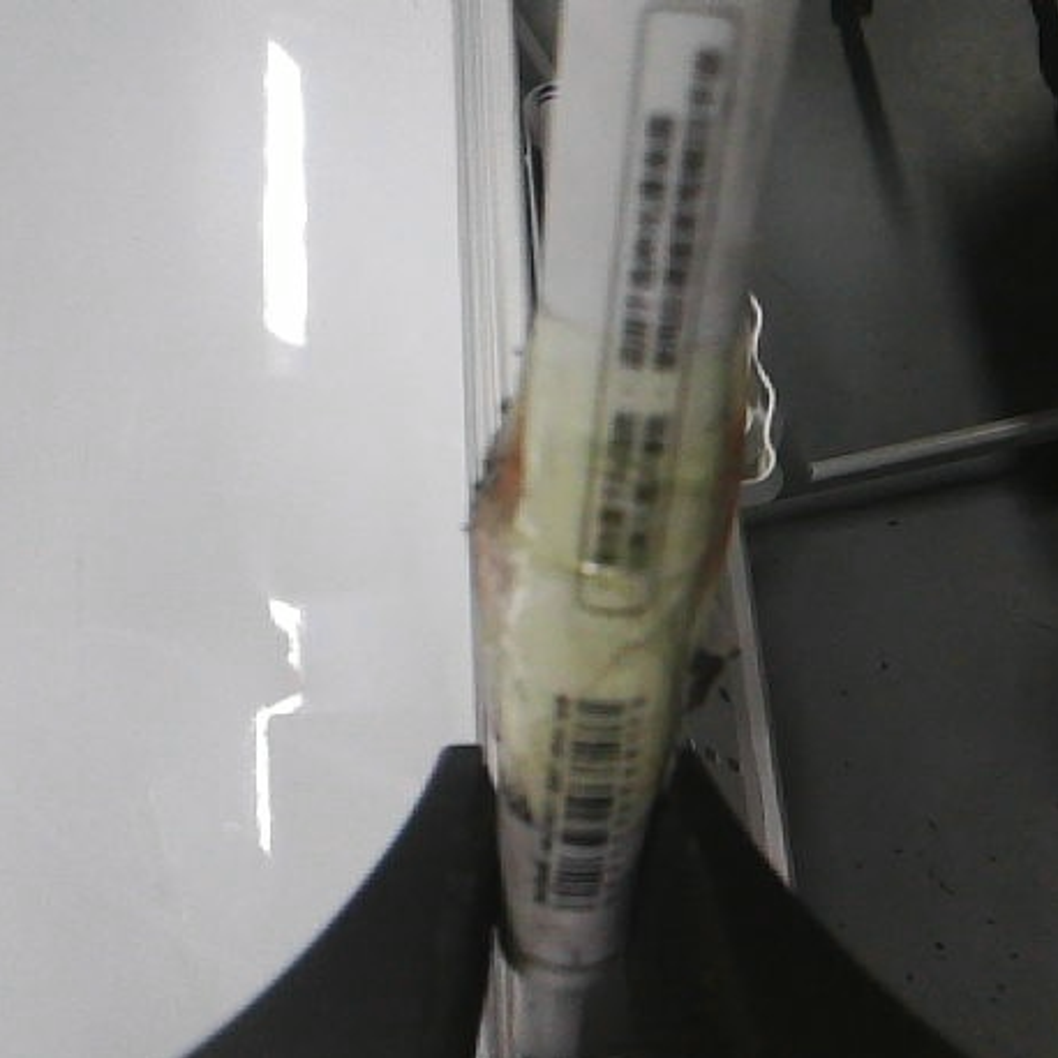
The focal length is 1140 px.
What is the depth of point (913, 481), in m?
1.128
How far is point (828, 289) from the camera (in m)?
1.176
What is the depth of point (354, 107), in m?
0.315
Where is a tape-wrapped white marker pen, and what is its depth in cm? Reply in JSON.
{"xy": [604, 513], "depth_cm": 8.0}
